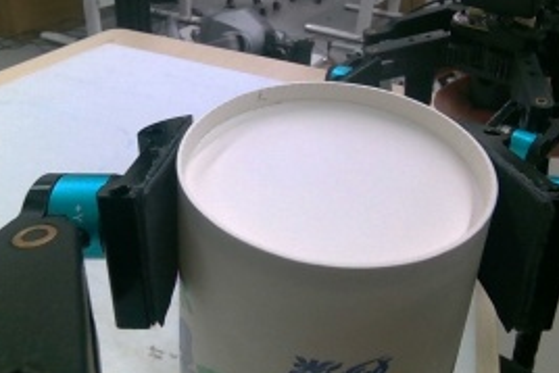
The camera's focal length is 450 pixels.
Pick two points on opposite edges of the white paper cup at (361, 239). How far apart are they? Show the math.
Physical span ≈ 5.0 cm
Endpoints: (180, 239), (484, 239)
Span in pixels = 484 − 180 = 304 px
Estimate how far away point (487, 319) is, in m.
0.279
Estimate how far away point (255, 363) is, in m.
0.073
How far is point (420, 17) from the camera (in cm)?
26.4
